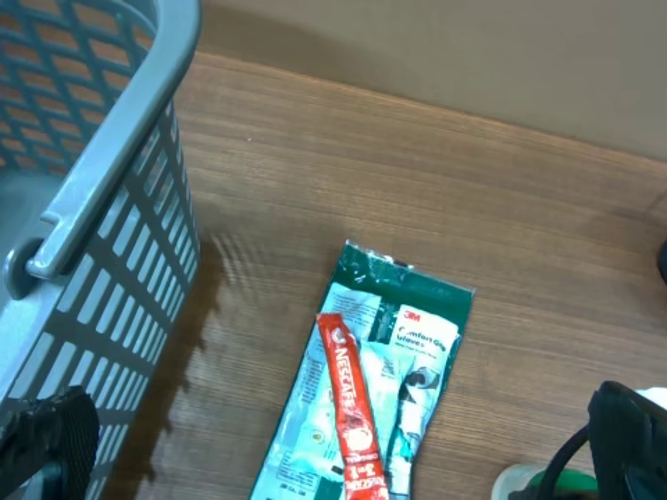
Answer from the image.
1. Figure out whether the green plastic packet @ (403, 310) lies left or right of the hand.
right
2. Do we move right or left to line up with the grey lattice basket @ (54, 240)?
left
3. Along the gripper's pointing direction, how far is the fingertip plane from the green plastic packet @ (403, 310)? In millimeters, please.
292 millimeters
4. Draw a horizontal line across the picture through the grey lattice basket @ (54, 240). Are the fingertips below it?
yes
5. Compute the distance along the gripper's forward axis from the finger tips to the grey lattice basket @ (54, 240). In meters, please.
0.064 meters
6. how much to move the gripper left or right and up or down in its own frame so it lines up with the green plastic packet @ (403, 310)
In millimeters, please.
right 46 millimeters, down 169 millimeters
